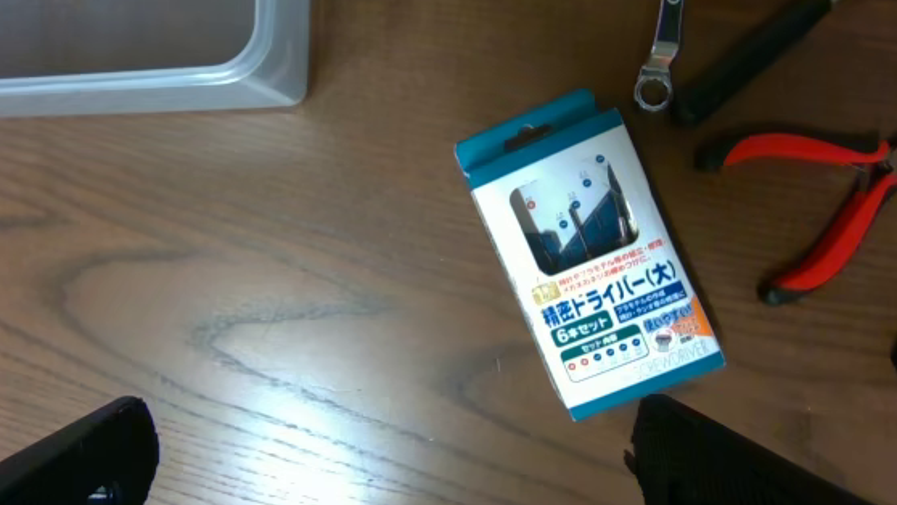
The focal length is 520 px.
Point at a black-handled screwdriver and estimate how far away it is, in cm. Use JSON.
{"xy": [780, 32], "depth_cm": 24.4}
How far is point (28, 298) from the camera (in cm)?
30.5
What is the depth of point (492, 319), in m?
0.274
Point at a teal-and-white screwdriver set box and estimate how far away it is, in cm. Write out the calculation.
Pixel: (616, 316)
Edge pixels: (513, 287), (662, 223)
Apparent size = √((662 - 513)² + (287 - 223)²) = 162 px
Physical size ≈ 7.4 cm
Depth = focal length × physical size / apparent size = 520 × 7.4 / 162 = 23.8 cm
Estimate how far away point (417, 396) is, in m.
0.281
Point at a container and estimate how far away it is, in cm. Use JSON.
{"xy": [15, 37], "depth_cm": 29.8}
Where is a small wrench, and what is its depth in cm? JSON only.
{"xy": [655, 73], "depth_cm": 25.4}
